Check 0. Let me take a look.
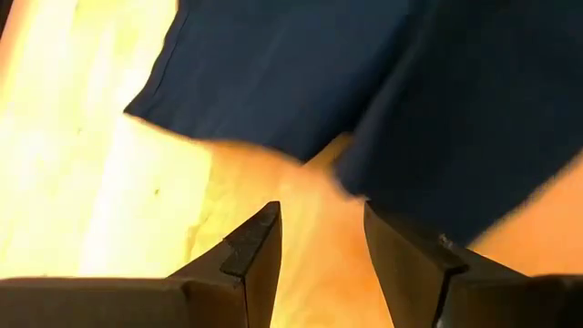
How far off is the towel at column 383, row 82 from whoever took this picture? It's roughly 5.8 in from the lens.
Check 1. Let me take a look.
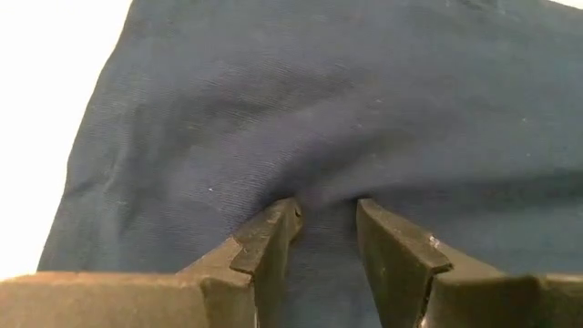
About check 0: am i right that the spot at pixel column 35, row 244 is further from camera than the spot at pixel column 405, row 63 yes
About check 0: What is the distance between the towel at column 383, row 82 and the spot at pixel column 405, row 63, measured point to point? 0.5 in
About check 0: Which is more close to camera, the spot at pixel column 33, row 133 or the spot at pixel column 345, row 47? The spot at pixel column 345, row 47.
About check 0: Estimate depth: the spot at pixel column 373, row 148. 5.6 in, roughly.
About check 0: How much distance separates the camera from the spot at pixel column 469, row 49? The camera is 5.3 in from the spot at pixel column 469, row 49.
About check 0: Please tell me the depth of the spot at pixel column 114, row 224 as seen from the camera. It's about 7.8 in away.
